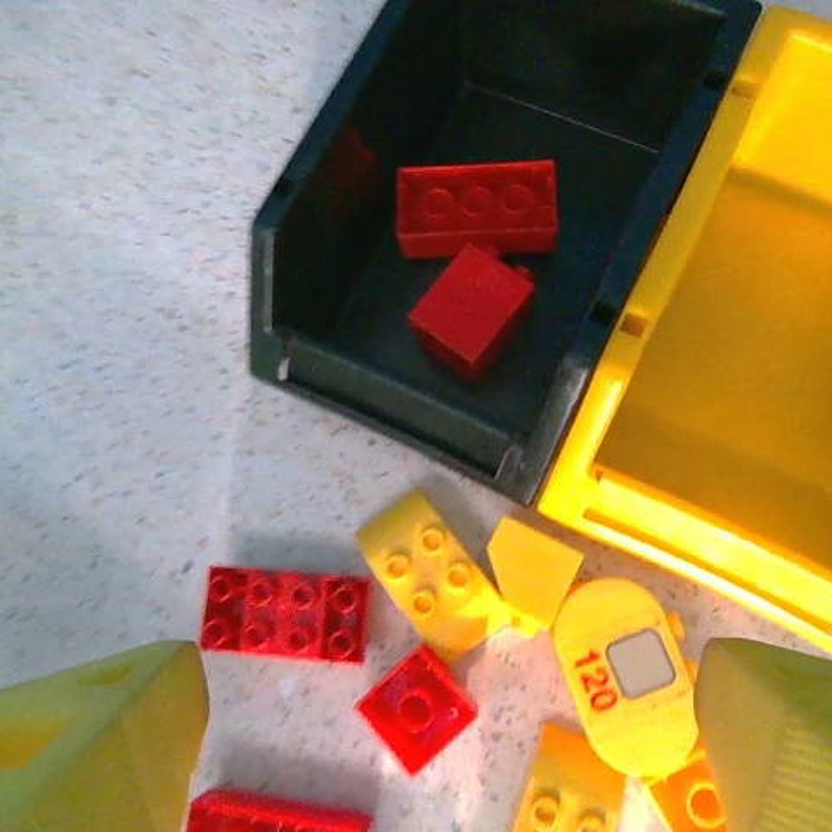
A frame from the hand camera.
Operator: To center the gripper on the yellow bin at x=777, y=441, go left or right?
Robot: Right
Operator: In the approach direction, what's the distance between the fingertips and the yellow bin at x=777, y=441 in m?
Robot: 0.165 metres
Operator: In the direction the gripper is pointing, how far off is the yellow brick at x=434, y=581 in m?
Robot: 0.130 metres
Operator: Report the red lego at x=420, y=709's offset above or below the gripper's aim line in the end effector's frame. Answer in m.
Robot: Down by 0.124 metres
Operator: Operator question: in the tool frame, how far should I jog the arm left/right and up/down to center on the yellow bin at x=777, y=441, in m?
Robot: Right by 0.130 metres; down by 0.051 metres
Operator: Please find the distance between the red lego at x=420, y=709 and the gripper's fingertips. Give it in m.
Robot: 0.160 metres
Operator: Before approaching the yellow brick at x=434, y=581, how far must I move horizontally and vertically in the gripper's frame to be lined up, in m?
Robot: Left by 0.004 metres; down by 0.091 metres
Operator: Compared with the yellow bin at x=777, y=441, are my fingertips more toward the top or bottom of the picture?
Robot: Bottom
